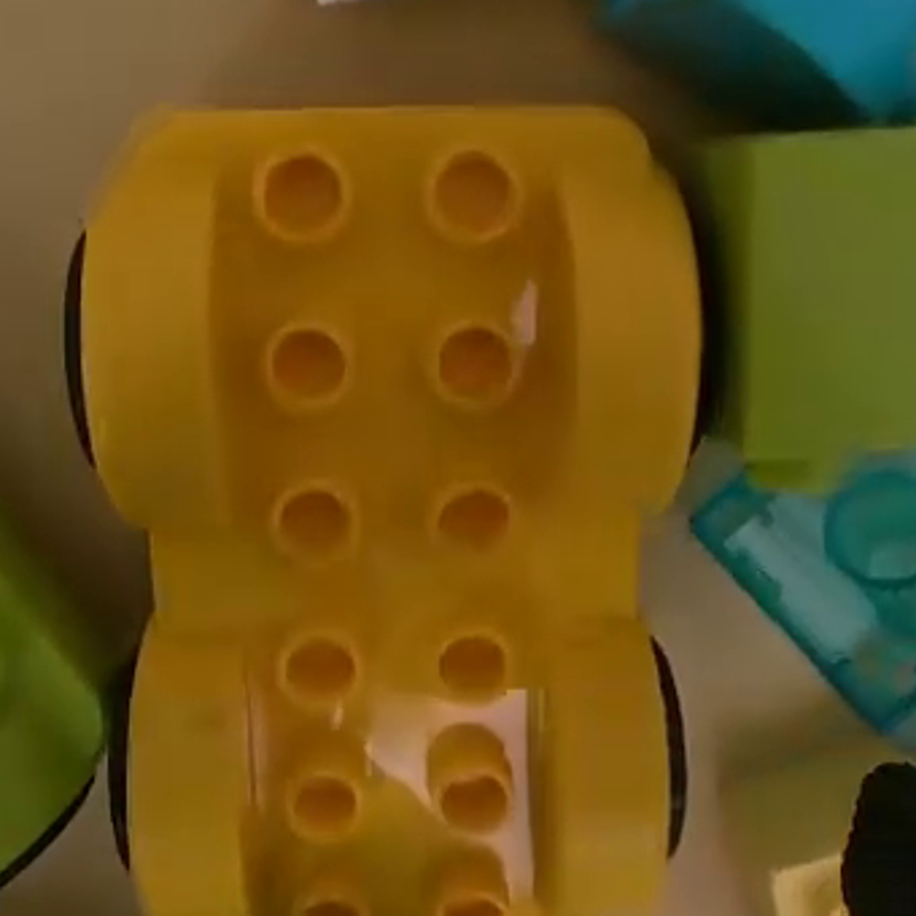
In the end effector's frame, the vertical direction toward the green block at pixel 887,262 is up.
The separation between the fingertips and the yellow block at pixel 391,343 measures 5 cm.
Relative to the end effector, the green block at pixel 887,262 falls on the right.
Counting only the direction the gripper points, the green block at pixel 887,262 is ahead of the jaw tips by 2 cm.
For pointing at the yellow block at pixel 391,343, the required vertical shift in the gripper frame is up.
